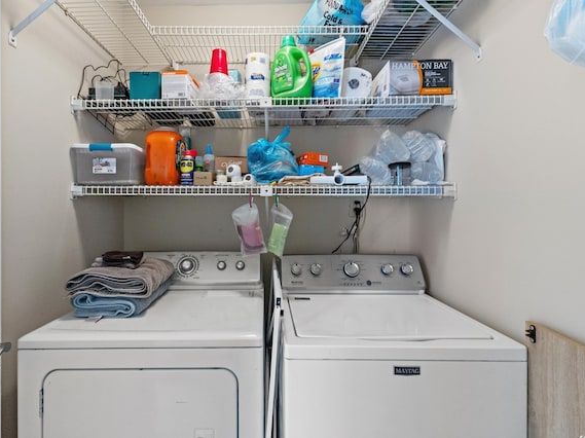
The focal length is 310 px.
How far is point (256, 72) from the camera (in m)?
1.501
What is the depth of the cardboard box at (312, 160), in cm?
155.8
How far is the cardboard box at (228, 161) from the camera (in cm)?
165.8
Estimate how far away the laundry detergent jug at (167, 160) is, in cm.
151.8
